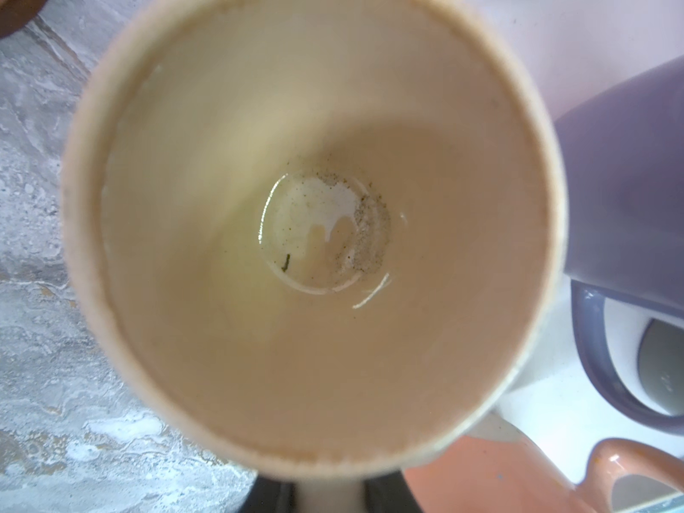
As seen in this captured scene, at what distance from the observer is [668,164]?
80 mm

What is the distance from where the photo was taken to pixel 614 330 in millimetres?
166

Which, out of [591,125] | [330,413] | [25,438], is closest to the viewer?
[330,413]

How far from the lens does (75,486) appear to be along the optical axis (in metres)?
0.16

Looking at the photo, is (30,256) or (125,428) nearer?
(30,256)

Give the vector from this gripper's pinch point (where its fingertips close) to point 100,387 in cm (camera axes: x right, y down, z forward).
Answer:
(-12.5, 1.6, 5.5)

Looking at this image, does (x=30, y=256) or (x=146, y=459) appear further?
(x=146, y=459)

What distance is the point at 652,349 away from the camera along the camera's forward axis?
16.8 centimetres

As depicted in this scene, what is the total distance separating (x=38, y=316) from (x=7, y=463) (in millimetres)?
88

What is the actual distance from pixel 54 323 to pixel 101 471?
3.37 inches

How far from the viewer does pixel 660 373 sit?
0.17m

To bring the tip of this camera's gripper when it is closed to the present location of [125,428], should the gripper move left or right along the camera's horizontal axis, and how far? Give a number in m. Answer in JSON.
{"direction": "left", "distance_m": 0.116}

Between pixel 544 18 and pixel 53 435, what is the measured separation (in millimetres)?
314

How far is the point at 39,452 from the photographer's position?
0.508ft

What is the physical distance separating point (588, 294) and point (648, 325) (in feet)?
0.24

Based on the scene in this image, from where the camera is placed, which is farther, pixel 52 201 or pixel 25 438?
pixel 25 438

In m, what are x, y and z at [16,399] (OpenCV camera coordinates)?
(-0.174, 0.072, 0.147)

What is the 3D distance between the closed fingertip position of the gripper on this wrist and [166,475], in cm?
13.8

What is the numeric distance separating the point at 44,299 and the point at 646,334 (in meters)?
0.32

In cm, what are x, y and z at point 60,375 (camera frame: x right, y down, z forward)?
(-14.9, 5.9, 14.7)

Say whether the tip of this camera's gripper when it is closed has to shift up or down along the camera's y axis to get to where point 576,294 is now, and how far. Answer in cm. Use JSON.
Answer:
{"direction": "up", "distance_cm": 3.4}

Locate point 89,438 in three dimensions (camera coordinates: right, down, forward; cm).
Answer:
(-14.1, 9.5, 15.6)

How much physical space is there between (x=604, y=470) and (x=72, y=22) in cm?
28.2

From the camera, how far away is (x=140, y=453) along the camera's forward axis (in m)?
0.16

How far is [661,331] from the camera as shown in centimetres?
16.6

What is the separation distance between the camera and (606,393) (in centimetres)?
11.7

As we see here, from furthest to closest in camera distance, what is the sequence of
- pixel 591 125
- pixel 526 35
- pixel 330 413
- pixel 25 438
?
pixel 25 438 > pixel 526 35 > pixel 591 125 > pixel 330 413
